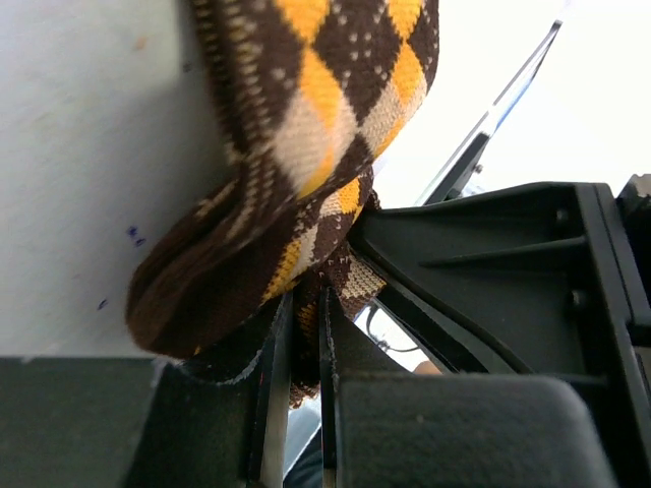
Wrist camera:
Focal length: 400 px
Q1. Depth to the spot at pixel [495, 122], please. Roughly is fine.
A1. ~0.43 m

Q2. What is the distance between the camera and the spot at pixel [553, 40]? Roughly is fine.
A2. ~0.46 m

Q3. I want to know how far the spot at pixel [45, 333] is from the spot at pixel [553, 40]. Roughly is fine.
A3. ~0.57 m

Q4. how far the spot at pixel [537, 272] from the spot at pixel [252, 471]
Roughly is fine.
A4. ~0.10 m

